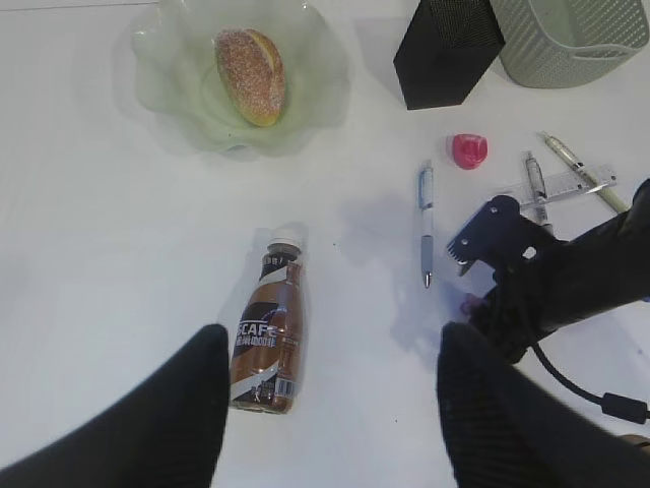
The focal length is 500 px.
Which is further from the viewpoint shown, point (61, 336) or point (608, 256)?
point (61, 336)

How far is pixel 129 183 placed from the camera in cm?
50.3

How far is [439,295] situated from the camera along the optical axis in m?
0.521

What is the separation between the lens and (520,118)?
62.1 centimetres

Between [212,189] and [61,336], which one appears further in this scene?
[212,189]

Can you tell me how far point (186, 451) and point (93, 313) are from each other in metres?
0.414

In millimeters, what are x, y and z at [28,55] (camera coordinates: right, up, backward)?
(-313, 181, -531)

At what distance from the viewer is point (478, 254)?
1.322 feet

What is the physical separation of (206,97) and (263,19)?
0.356 feet

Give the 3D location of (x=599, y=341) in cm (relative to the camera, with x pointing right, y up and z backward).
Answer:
(29.1, -12.1, -53.6)

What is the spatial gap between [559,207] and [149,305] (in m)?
0.460

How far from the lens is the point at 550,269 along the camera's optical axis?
0.370 m

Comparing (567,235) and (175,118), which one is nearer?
(175,118)

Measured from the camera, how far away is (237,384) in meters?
0.409

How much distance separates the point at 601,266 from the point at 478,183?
271 millimetres

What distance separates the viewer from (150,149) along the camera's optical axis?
1.703 feet

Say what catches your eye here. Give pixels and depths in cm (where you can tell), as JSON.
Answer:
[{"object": "coffee", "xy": [269, 341], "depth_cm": 41.8}, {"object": "plate", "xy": [164, 61], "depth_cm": 52.6}, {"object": "black pen holder", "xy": [447, 52], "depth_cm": 50.1}, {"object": "pink sharpener", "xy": [467, 151], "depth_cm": 56.9}, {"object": "basket", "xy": [569, 46]}, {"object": "bread", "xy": [249, 76], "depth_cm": 50.1}]

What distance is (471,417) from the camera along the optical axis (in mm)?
96
